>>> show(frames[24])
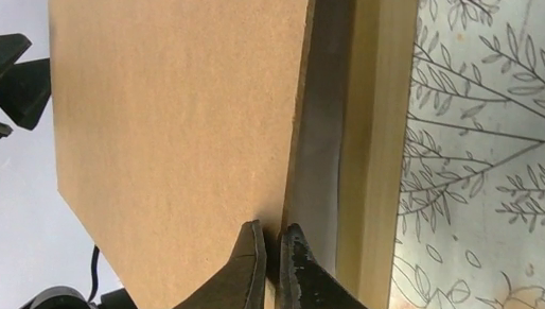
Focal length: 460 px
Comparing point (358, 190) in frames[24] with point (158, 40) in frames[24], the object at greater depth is point (158, 40) in frames[24].
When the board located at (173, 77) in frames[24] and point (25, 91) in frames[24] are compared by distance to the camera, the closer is the board located at (173, 77) in frames[24].
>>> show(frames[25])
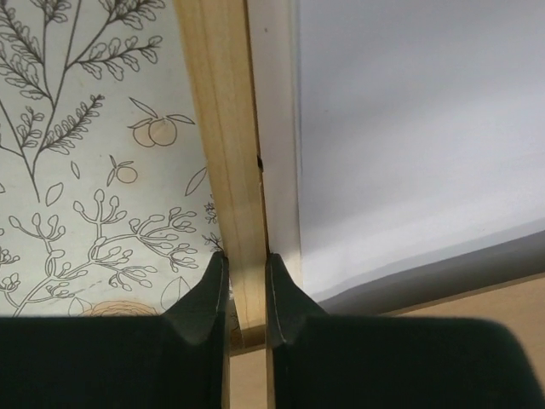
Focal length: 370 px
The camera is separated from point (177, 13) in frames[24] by 20.1 centimeters.
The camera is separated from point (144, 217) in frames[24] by 25.1 centimeters.
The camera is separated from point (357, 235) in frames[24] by 17.5 centimeters.
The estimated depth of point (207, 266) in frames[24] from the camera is 18.9 centimeters.
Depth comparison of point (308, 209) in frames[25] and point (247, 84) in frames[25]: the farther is point (308, 209) in frames[25].
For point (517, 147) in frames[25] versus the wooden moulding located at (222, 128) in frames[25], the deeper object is point (517, 147) in frames[25].
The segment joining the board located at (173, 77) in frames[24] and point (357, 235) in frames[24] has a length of 10.7 centimeters.
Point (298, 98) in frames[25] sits 11.4 centimeters from the camera.
